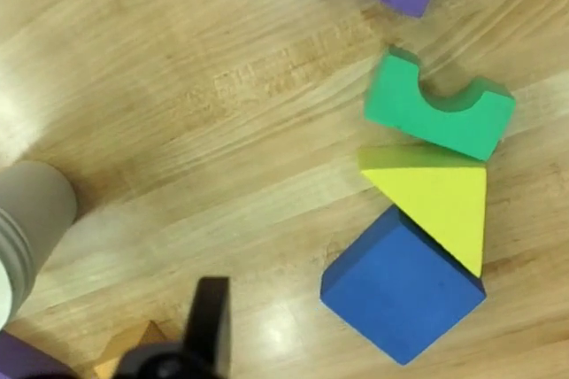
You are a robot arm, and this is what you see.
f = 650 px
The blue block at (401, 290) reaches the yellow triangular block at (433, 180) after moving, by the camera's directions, 0.5 inches right, 2.6 inches up and 1.3 inches back.
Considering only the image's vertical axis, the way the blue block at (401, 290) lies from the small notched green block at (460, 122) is down.
